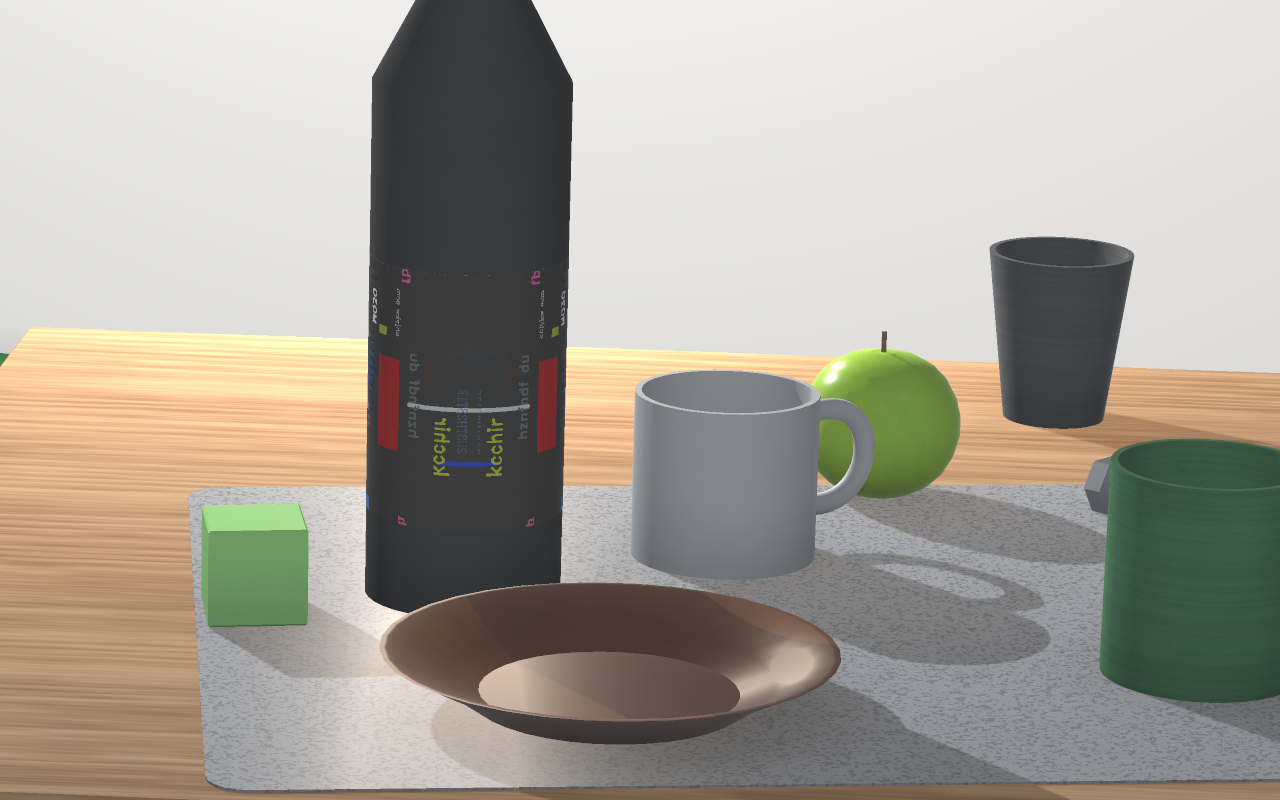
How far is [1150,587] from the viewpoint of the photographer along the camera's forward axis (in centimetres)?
186.5

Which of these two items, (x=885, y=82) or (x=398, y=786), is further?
(x=885, y=82)

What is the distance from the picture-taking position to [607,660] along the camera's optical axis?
1887 millimetres

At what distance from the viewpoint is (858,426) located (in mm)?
2079

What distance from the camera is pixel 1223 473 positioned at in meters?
1.927

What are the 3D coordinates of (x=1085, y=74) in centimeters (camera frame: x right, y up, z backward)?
(54.4, 39.8, -541.9)

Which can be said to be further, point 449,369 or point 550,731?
point 449,369

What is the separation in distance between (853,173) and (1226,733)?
147.31 inches

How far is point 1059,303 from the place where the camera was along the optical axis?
2288mm

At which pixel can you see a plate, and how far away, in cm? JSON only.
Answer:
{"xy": [610, 659], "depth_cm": 188.9}

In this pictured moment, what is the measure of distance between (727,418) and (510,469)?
0.117 metres

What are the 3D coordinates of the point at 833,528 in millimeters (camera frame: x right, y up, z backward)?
(92, -61, -2112)

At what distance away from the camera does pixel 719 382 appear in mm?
2086

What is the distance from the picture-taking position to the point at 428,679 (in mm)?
1818

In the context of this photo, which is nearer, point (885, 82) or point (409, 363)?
point (409, 363)

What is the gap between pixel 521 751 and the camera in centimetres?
178.0

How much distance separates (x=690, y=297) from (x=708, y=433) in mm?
3652

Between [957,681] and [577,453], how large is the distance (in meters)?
0.399
